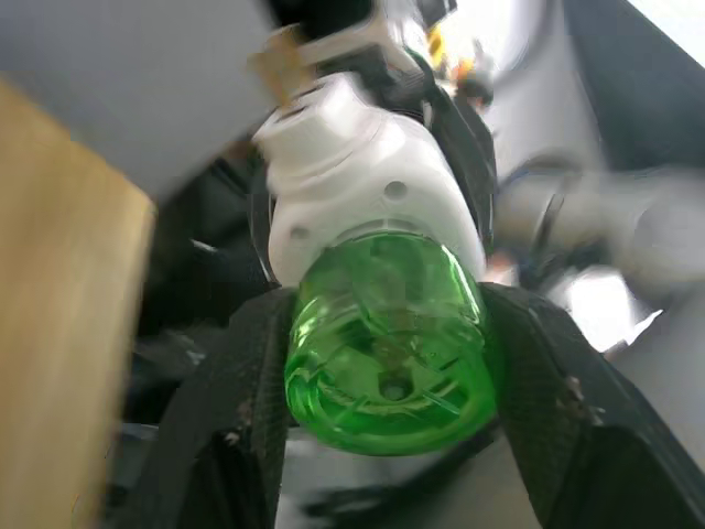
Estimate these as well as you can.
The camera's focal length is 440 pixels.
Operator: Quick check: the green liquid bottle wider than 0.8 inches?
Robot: yes
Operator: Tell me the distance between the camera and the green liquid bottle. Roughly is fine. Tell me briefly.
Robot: 3 inches, roughly.
